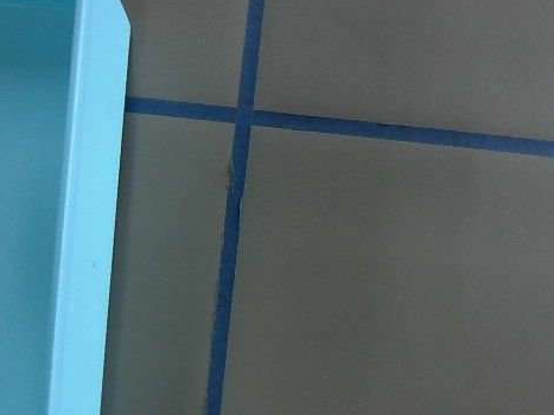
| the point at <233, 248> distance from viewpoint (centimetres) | 35 |
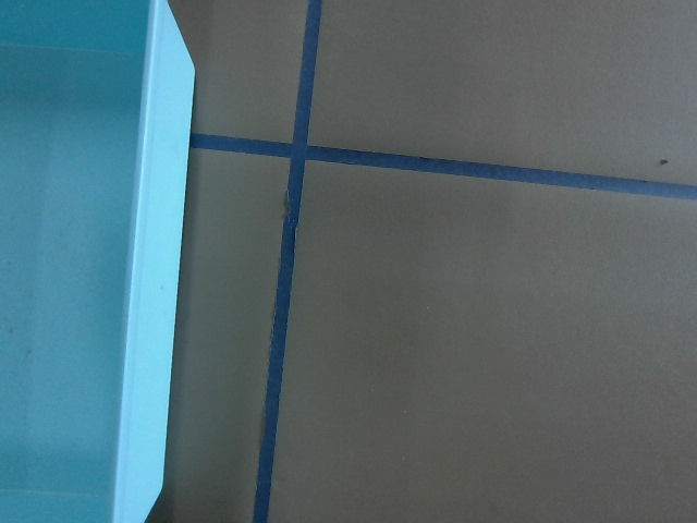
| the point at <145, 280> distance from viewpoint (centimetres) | 24 |
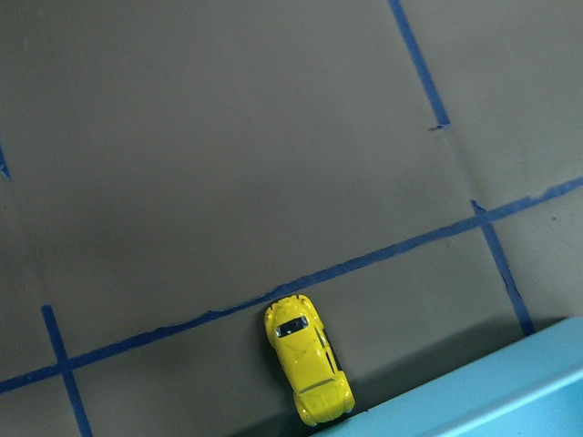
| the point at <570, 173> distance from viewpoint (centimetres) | 37 |
